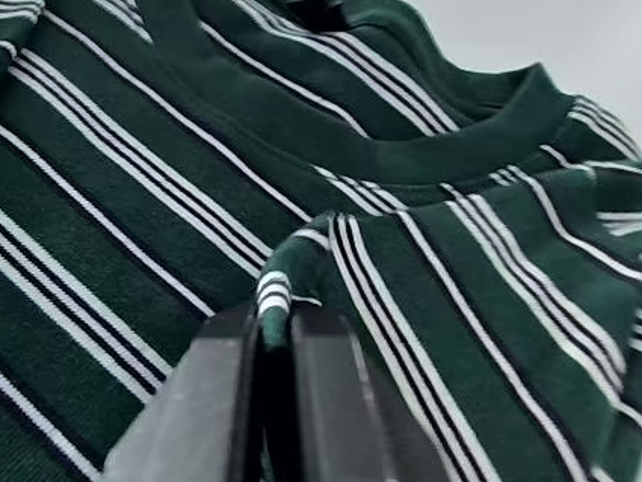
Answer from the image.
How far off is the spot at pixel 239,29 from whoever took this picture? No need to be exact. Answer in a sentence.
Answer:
Relative to the camera, the spot at pixel 239,29 sits at a depth of 17 centimetres.
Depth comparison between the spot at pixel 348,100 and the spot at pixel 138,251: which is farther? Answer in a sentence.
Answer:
Of the spot at pixel 348,100 and the spot at pixel 138,251, the more distant from the viewpoint is the spot at pixel 348,100.
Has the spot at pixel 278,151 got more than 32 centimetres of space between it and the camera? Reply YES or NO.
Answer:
NO
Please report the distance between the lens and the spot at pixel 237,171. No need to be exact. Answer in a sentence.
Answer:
Measured from the camera, the spot at pixel 237,171 is 14 centimetres away.
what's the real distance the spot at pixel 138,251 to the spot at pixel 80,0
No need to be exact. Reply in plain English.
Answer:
Straight-line distance, the spot at pixel 138,251 to the spot at pixel 80,0: 10 centimetres.
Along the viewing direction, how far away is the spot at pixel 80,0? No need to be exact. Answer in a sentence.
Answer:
Measured from the camera, the spot at pixel 80,0 is 16 centimetres away.
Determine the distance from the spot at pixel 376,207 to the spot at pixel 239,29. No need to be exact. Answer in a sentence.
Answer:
The real-world distance between the spot at pixel 376,207 and the spot at pixel 239,29 is approximately 8 centimetres.
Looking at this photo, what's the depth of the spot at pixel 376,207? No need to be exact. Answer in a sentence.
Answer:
The distance between the lens and the spot at pixel 376,207 is 15 centimetres.
